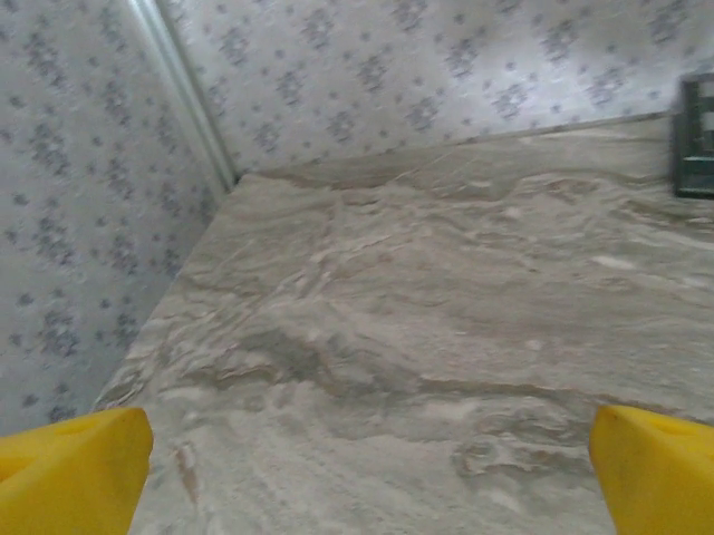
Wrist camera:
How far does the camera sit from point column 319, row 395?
0.329 meters
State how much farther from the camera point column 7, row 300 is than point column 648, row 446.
0.286 meters
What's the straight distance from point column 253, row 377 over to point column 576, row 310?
0.261 meters
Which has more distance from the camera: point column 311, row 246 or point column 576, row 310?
point column 311, row 246
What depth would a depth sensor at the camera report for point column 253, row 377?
0.355 meters
